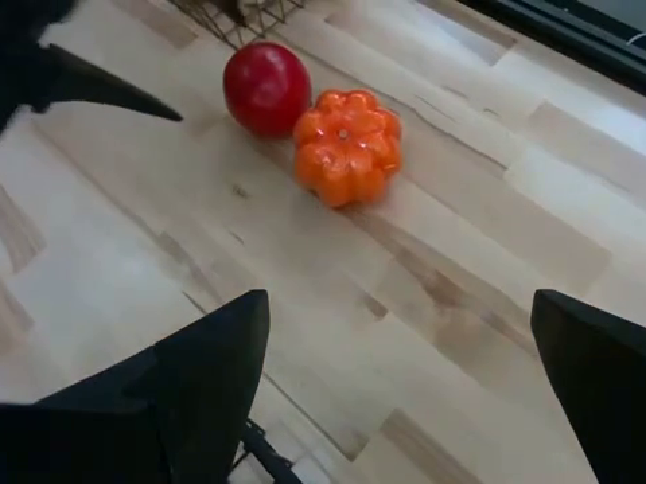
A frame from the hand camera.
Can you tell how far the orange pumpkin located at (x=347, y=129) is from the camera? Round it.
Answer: From the viewpoint of this photo, the orange pumpkin located at (x=347, y=129) is 29 centimeters away.
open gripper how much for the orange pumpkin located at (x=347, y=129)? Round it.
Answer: A gripper closing on the orange pumpkin located at (x=347, y=129) needs an opening of about 7 centimeters.
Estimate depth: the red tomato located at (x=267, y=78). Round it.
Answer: From the lens, the red tomato located at (x=267, y=78) is about 33 centimeters away.
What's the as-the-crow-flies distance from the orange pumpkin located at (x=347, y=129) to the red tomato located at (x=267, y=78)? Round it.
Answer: The distance separating the orange pumpkin located at (x=347, y=129) and the red tomato located at (x=267, y=78) is roughly 8 centimeters.
